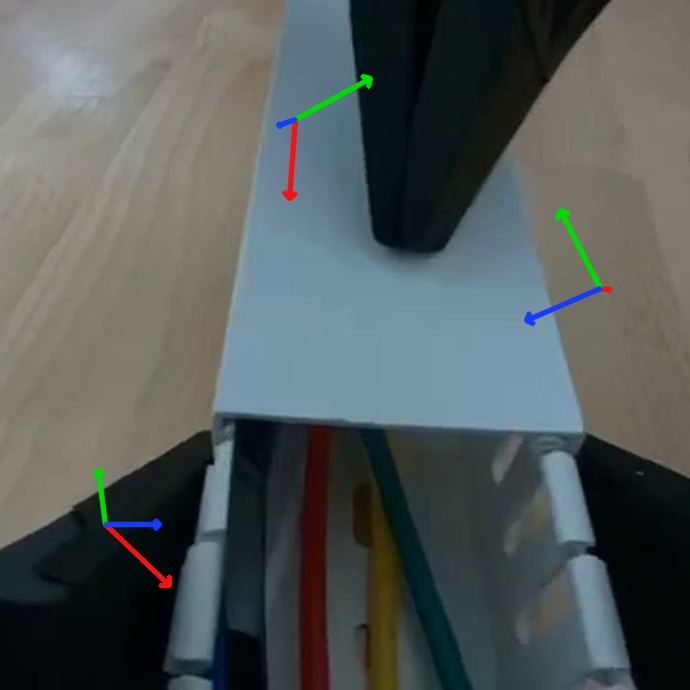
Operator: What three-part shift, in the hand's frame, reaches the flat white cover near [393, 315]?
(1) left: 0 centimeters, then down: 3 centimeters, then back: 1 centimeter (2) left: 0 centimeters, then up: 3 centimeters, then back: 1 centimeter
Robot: (2) left: 0 centimeters, then up: 3 centimeters, then back: 1 centimeter
